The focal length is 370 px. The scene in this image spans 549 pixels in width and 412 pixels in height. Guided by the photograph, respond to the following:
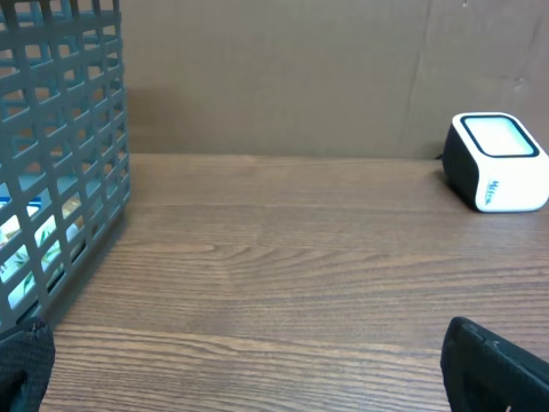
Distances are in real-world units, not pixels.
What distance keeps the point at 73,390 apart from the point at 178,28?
1.599 feet

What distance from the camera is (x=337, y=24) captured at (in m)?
0.529

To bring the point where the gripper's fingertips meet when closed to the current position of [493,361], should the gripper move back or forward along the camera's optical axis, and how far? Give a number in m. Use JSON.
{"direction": "back", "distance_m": 0.019}

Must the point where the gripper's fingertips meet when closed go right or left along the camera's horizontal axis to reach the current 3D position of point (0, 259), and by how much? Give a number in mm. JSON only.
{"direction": "left", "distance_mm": 147}

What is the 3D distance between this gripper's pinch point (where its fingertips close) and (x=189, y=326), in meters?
0.231

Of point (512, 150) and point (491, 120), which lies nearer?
point (512, 150)

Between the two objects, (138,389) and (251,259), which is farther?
(251,259)

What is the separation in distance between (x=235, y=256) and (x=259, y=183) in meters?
0.169

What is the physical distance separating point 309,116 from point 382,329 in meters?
0.377

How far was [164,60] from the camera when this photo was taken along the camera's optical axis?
0.560 meters

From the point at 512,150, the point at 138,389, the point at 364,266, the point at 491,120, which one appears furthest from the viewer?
the point at 491,120

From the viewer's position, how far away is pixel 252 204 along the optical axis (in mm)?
485

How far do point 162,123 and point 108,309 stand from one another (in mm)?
377

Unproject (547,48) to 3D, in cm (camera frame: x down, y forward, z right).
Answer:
(-21.4, 53.7, 36.9)

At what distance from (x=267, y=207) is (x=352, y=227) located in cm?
10.8

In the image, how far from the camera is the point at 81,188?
287 millimetres

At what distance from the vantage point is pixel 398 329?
315 mm

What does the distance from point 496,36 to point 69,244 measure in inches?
23.16

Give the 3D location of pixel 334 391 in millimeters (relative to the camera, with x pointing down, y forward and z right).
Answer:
(131, 264, 42)

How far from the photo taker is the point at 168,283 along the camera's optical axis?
0.351 metres

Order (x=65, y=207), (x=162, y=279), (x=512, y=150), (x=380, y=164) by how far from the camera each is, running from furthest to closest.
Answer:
(x=380, y=164), (x=512, y=150), (x=162, y=279), (x=65, y=207)

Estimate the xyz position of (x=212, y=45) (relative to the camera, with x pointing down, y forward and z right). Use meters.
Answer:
(-0.240, 0.548, -0.094)

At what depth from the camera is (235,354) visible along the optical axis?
0.940ft

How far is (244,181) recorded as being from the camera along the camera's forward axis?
541 millimetres

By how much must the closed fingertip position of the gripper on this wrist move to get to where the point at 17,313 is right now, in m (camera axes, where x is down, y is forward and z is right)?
(0.034, 0.127, -0.154)

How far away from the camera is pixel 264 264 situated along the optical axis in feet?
1.246

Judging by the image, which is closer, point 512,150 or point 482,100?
point 512,150
